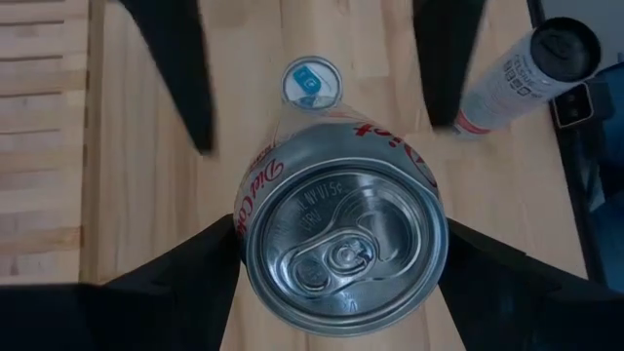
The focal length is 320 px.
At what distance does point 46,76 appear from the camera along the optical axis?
21.6cm

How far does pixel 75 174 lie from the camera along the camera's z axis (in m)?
0.20

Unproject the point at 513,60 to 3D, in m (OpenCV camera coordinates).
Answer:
(0.167, -0.099, 0.262)

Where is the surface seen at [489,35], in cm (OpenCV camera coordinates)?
(23.6, -19.2, 42.0)

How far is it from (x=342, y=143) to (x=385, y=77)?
14.02 inches

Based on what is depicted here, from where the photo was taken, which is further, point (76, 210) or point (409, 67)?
point (409, 67)

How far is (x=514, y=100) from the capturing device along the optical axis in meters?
0.28

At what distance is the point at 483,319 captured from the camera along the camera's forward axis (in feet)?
0.26

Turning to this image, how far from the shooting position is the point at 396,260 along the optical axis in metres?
0.08

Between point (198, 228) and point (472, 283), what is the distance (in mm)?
332

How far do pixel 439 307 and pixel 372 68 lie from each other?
300 mm

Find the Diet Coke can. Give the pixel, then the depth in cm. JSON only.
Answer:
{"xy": [343, 243], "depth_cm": 8.2}

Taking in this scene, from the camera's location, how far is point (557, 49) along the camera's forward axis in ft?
0.81

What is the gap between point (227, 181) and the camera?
375 millimetres

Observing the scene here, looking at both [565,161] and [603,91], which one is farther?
[565,161]

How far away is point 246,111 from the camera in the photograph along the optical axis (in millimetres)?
391

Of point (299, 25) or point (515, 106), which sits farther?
point (299, 25)

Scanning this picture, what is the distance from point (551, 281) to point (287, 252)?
0.06 meters
